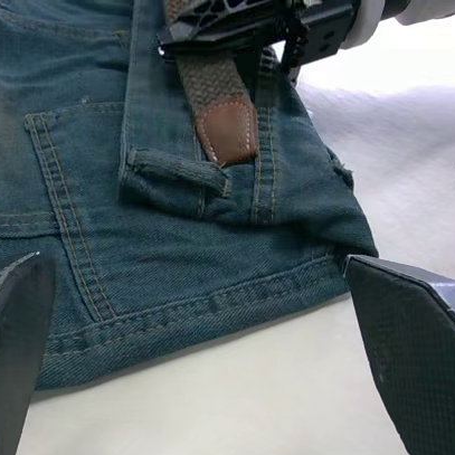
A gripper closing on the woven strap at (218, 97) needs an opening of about 3 cm.
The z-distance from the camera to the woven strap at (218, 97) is 24 cm.
